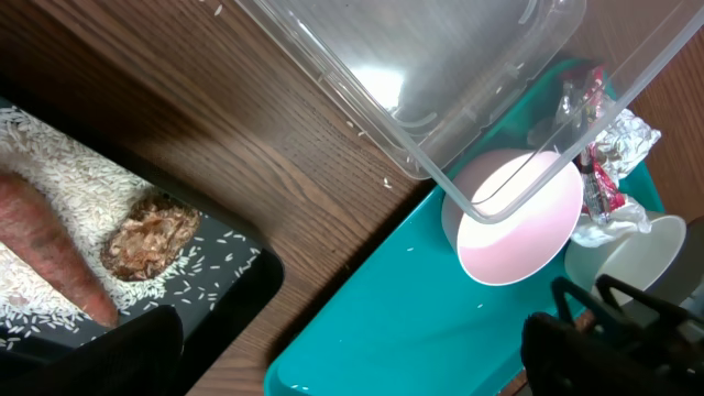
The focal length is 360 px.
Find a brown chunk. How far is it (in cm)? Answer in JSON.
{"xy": [160, 226], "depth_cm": 21.8}
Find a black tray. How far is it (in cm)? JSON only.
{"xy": [213, 328], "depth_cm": 27.5}
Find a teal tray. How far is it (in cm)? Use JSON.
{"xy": [411, 334], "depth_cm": 37.1}
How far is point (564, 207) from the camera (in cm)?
30.5
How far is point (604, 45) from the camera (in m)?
0.303
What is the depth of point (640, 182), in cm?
37.6
